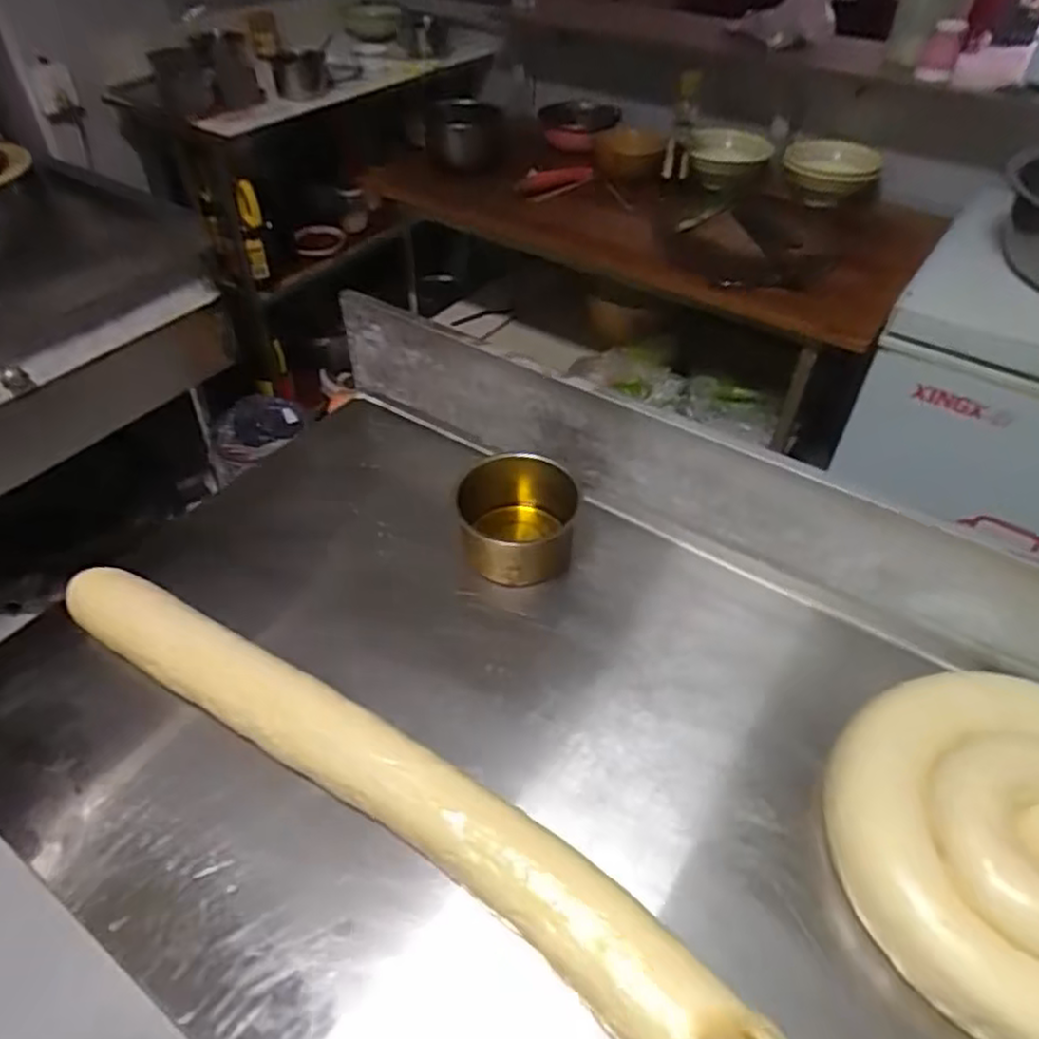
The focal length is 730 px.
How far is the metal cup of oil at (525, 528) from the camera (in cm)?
77.1
